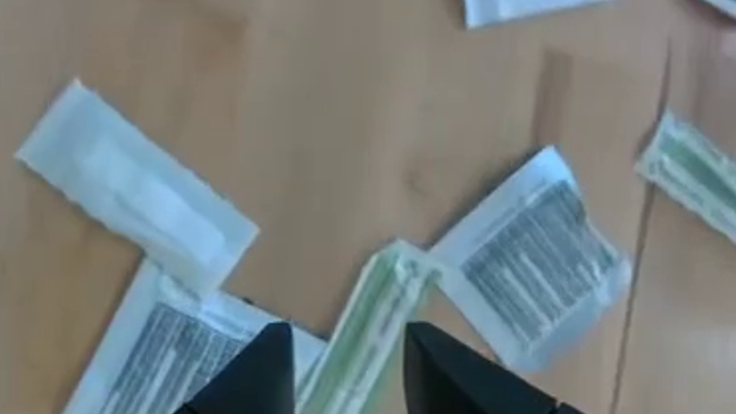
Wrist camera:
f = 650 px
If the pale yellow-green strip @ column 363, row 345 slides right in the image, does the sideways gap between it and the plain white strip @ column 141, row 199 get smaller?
no
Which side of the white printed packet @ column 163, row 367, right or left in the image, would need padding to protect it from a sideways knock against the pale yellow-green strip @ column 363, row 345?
right
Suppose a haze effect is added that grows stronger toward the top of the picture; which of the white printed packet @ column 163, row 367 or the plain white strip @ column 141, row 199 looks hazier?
the plain white strip
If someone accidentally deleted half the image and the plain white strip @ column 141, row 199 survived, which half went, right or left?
right
